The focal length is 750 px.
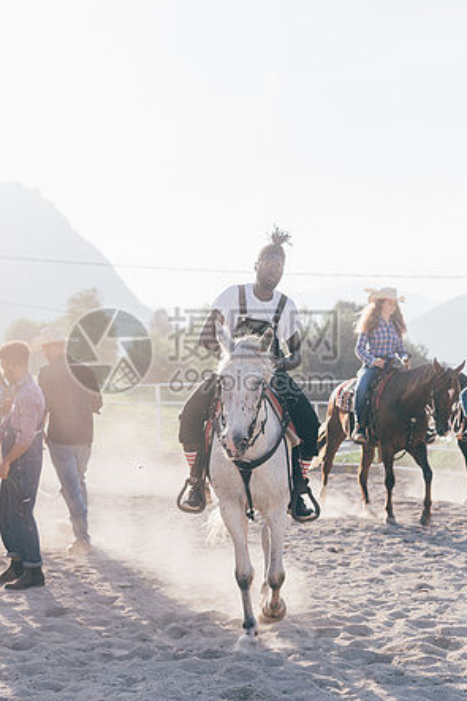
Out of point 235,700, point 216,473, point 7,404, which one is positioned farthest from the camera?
point 7,404

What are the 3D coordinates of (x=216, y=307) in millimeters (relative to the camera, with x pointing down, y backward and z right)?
(-310, -5496, -128)

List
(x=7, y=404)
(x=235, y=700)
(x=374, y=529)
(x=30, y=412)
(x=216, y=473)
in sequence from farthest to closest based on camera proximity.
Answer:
(x=374, y=529) → (x=7, y=404) → (x=30, y=412) → (x=216, y=473) → (x=235, y=700)

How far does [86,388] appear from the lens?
7.62 meters

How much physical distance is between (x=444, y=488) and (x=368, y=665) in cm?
886

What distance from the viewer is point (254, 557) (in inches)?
300

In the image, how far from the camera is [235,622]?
18.4ft

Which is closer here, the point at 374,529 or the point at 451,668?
the point at 451,668

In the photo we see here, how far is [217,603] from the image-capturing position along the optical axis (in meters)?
6.15

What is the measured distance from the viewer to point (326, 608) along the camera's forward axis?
19.4 feet

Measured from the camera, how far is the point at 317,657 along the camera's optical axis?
15.9 feet

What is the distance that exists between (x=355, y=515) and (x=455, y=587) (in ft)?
12.5

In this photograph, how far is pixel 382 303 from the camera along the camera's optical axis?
32.0 ft

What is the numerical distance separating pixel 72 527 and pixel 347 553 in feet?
10.4

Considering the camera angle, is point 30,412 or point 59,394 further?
point 59,394

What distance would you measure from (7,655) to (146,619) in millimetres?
1193

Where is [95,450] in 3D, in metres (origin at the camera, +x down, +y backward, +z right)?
(2.58, -19.33, -3.56)

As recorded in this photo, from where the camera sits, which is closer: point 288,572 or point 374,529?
point 288,572

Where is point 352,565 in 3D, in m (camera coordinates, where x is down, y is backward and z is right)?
(2.08, -7.32, 1.14)

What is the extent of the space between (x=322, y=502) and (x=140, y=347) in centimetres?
5055

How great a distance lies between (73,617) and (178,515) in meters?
4.76

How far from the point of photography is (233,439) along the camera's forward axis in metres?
4.40

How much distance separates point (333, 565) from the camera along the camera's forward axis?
7341 mm
